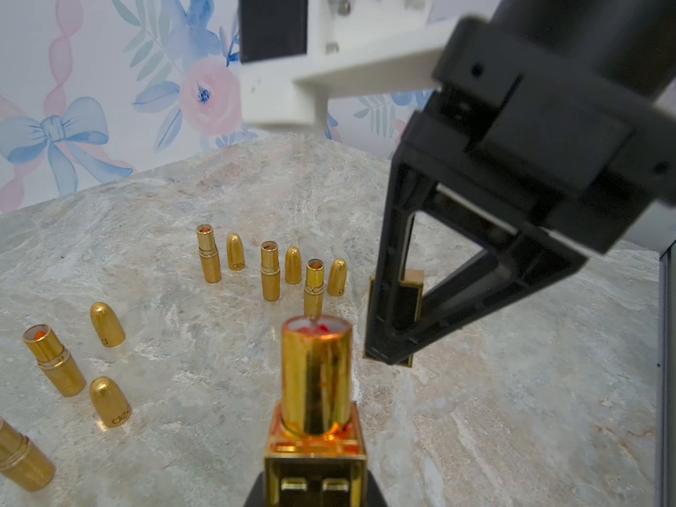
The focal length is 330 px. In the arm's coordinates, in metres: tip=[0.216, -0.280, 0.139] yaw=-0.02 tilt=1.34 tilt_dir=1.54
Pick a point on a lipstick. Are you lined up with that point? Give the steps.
Lipstick: pixel (316, 405)
Going straight down, the gripper lands at: (315, 481)
Gap right in the picture ~ -0.002 m
Gap up in the picture ~ 0.001 m
Picture right, in the arm's axes = (cos(yaw), sin(yaw)) = (cos(-0.02), sin(-0.02)) = (1.000, -0.020)
Picture up, in the arm's axes = (-sin(yaw), cos(yaw)) = (0.020, 1.000)
Move = gap right * picture right + gap up * picture up = -0.002 * (1.000, -0.020) + 0.001 * (0.020, 1.000) = (-0.002, 0.001) m
New position = tip + move = (0.216, -0.280) + (-0.002, 0.001) = (0.214, -0.279) m
Distance to move = sqrt((-0.002)**2 + 0.001**2) = 0.002 m
Lined up (within 0.02 m)? 0.002 < 0.02, so yes
